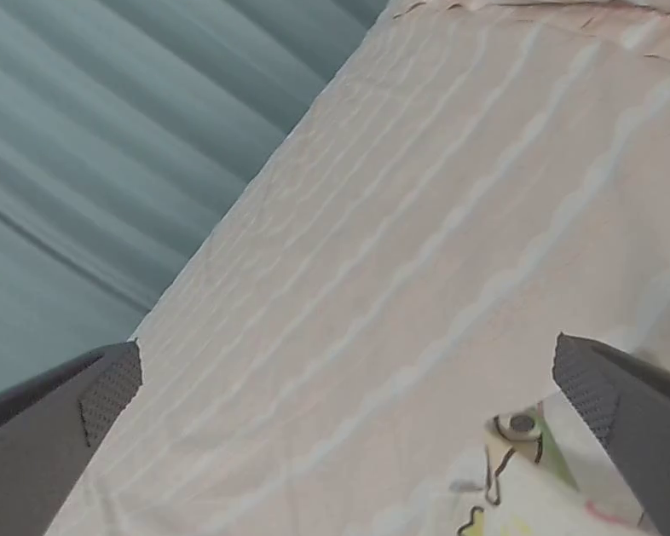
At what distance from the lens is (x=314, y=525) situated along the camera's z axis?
279 mm

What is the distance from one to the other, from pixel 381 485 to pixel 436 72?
39.4cm

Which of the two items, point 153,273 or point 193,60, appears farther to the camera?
point 153,273

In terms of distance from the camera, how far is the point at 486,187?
0.961 ft

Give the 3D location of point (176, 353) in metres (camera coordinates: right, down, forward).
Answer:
(-0.274, 0.158, 0.775)

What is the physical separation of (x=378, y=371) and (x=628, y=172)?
197 mm

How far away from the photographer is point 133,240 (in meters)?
1.461

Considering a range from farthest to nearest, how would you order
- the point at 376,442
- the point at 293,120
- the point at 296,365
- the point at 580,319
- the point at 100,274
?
the point at 100,274, the point at 293,120, the point at 296,365, the point at 376,442, the point at 580,319

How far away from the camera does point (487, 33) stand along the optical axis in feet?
1.231

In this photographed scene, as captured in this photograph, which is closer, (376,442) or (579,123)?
(579,123)

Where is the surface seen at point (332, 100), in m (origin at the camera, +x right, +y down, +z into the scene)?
(-0.005, -0.311, 0.789)

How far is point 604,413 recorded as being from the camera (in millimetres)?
80

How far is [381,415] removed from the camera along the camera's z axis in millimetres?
281

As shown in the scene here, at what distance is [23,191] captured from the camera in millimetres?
1311

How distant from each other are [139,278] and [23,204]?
486 mm

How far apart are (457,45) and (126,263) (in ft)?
4.642

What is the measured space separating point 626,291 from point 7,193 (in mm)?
1704

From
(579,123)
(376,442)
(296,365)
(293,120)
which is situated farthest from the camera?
(293,120)

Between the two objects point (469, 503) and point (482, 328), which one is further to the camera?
point (482, 328)

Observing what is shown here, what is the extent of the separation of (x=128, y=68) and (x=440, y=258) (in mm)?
1204

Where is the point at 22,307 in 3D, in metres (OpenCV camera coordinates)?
(-1.254, 0.229, 1.614)

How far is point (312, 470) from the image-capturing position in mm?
309

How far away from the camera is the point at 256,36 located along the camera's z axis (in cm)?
111.6
